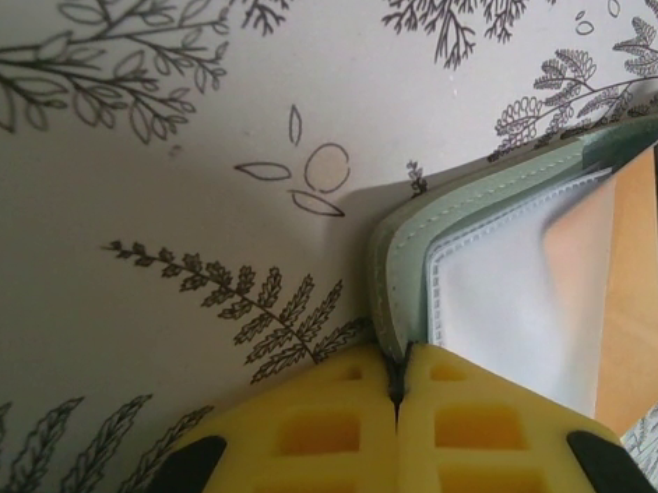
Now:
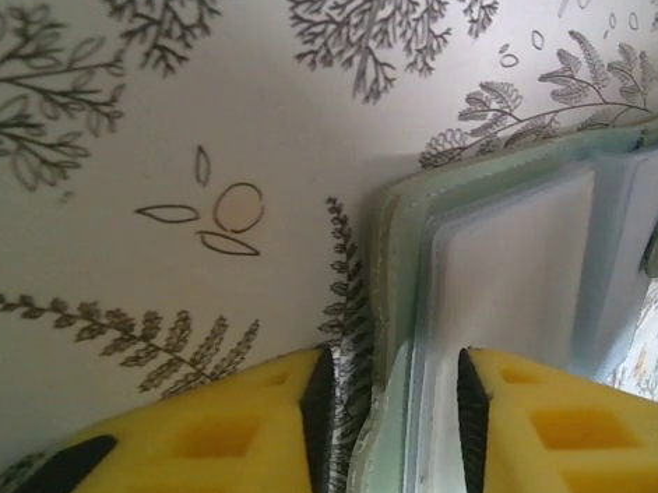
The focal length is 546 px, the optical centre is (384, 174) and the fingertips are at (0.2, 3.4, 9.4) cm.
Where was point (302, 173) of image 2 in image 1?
[385, 137]
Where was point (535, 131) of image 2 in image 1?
[608, 103]
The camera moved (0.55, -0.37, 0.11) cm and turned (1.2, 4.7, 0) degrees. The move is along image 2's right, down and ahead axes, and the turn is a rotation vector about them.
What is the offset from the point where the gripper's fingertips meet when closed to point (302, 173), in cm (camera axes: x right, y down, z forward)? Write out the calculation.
Match in image 1: (385, 137)
Lens distortion: small
With the camera's turn undone = (385, 137) rotated by (-1.2, -4.7, 0) degrees = (340, 148)
Parallax in x = 340 - 302 = 38 px
Pixels from centre = 340 - 384 = -44 px
Depth = (focal length * move right - pixels from centre * move ahead) / parallax = (546 * 0.55 - (-44) * 0.11) / 38 = (300.3 - (-4.84)) / 38 = 305.14 / 38 = 8.0 cm
Right of the camera = (x - centre x) * depth / focal length = (302 - 384) * 8.0 / 546 = -1.2 cm
Down from the camera = (y - centre y) * depth / focal length = (173 - 174) * 8.0 / 546 = 0.0 cm
From the fingertips = (right, down, depth) - fingertips = (-1.2, 0.0, 8.0) - (0.2, 3.4, 9.4) = (-1.4, -3.4, -1.4) cm
Is that point where the fingertips would close? no
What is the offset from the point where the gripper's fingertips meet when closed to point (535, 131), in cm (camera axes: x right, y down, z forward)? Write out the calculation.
Match in image 1: (608, 103)
Lens distortion: small
With the camera's turn undone = (608, 103) rotated by (-1.2, -4.7, 0) degrees = (557, 117)
Parallax in x = 557 - 535 = 22 px
Pixels from centre = 557 - 384 = 173 px
Depth = (focal length * move right - pixels from centre * move ahead) / parallax = (546 * 0.55 - 173 * 0.11) / 22 = (300.3 - 19.03) / 22 = 281.27 / 22 = 12.8 cm
Right of the camera = (x - centre x) * depth / focal length = (535 - 384) * 12.8 / 546 = 3.5 cm
Down from the camera = (y - centre y) * depth / focal length = (131 - 174) * 12.8 / 546 = -1.0 cm
From the fingertips = (right, down, depth) - fingertips = (3.5, -1.0, 12.8) - (0.2, 3.4, 9.4) = (3.3, -4.4, 3.4) cm
Is that point where the fingertips would close? no
